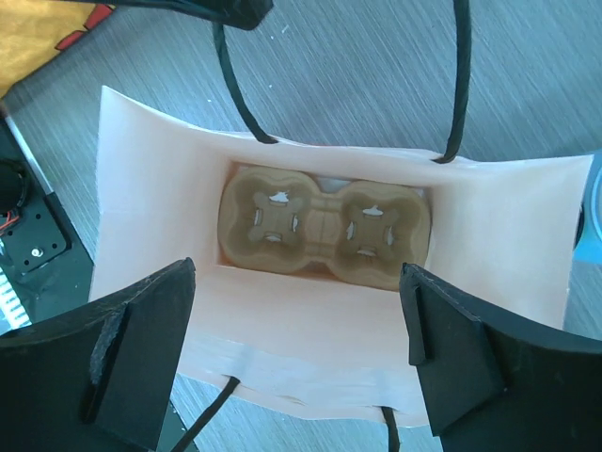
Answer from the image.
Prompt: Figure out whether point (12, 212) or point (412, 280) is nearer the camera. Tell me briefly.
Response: Looks like point (412, 280).

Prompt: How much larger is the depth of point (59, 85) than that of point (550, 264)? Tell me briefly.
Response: It's 27.4 centimetres deeper.

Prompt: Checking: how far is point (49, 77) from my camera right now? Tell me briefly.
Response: Around 43.6 centimetres.

